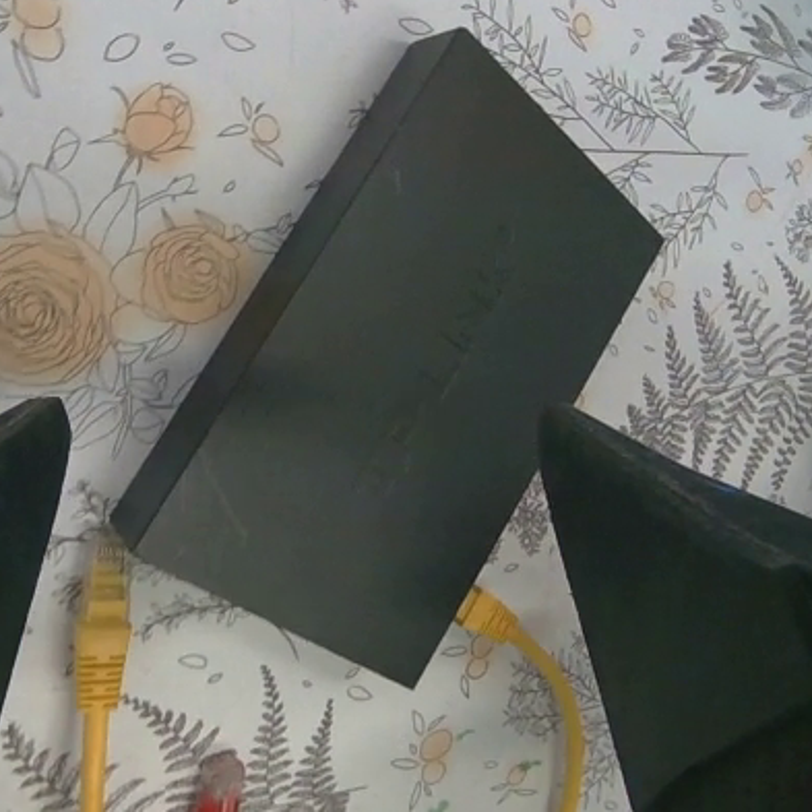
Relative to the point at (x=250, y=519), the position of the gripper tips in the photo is higher.
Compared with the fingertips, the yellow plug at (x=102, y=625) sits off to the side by 50 millimeters to the left.
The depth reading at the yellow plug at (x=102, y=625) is 203 millimeters.
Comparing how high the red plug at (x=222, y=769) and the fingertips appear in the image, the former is lower.
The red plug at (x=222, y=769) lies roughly 143 millimeters from the fingertips.
